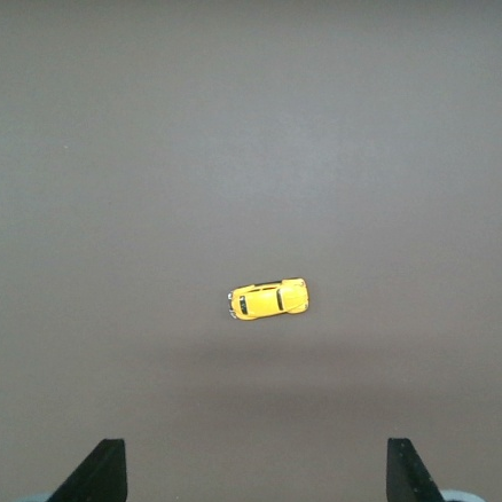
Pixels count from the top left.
**Question:** how far to the yellow beetle car from the fingertips
Report lengths in inches. Return JSON.
**Answer:** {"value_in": 17.1}

